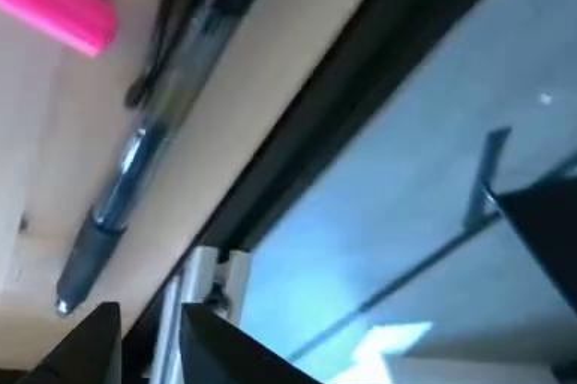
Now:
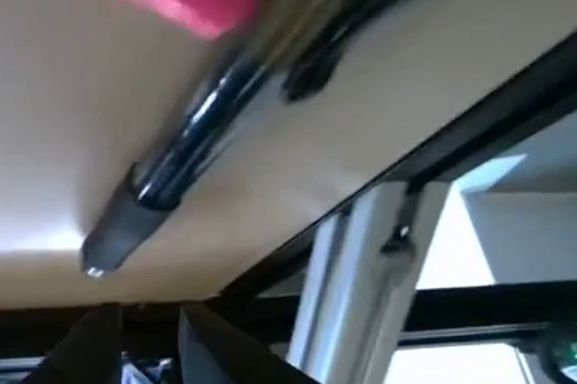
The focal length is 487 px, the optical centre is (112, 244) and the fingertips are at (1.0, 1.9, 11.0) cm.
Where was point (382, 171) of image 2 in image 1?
[198, 235]
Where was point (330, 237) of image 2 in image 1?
[172, 304]
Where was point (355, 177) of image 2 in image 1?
[182, 239]
